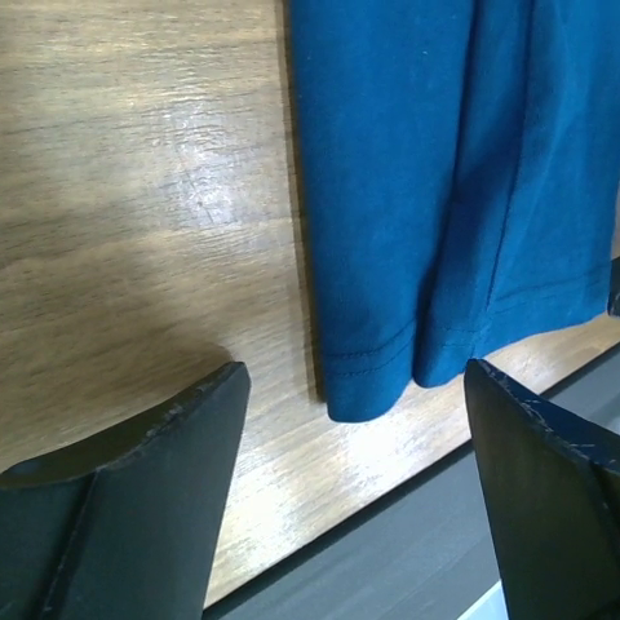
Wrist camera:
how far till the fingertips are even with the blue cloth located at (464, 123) Around 74mm.
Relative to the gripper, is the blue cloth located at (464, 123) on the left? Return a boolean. False
